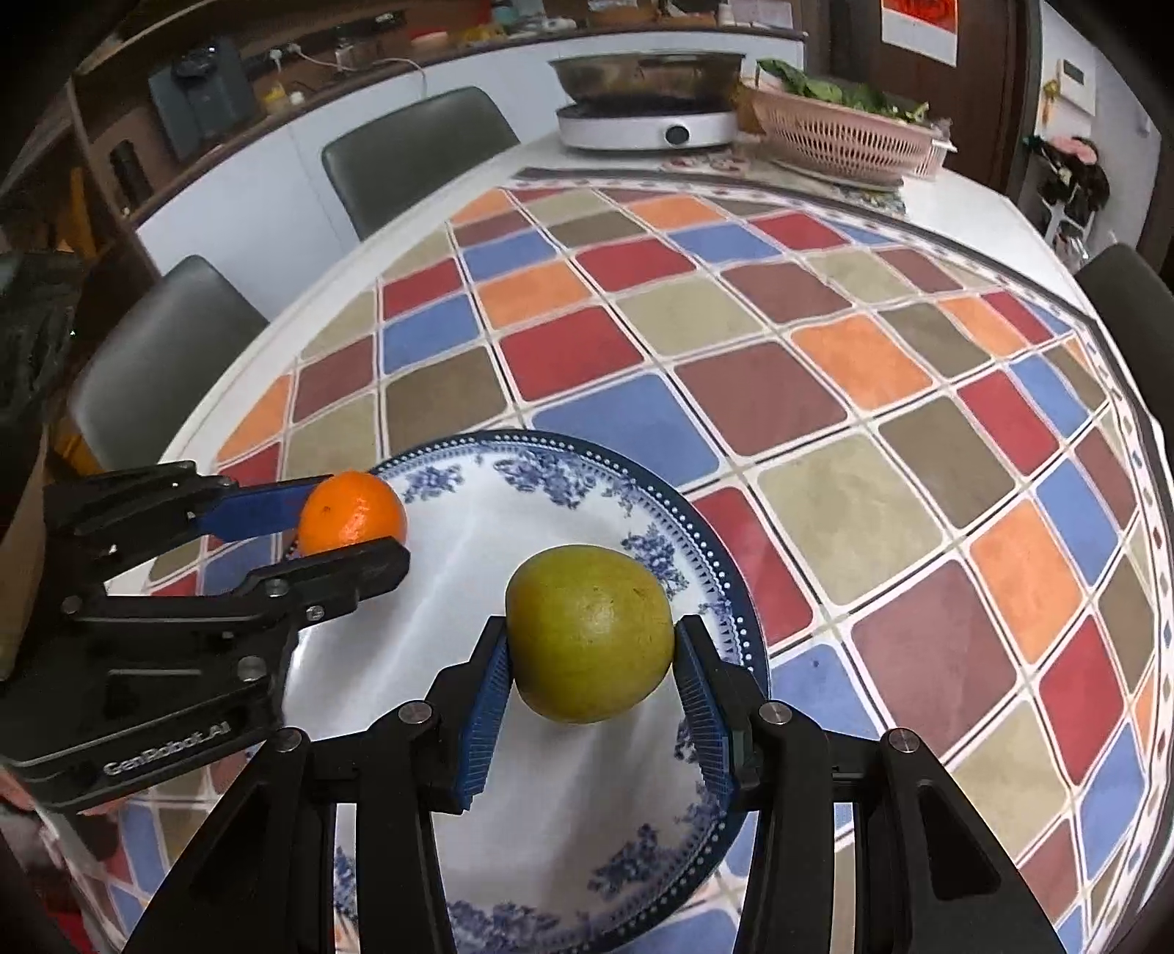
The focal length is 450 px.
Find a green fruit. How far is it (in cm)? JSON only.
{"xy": [588, 617], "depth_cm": 9.9}
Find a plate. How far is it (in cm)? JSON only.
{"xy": [593, 829], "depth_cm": 11.9}
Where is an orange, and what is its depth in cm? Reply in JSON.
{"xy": [348, 508], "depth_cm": 13.1}
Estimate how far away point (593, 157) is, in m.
0.46
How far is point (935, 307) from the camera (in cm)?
23.8
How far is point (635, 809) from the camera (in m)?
0.12
